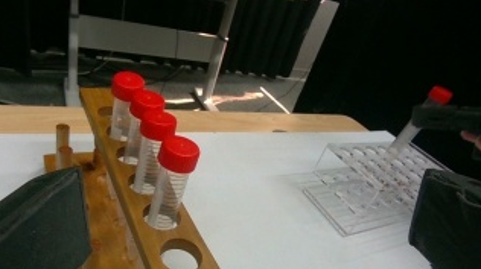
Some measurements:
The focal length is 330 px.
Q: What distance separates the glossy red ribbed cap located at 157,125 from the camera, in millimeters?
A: roughly 187 mm
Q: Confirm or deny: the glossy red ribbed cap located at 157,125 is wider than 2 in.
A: no
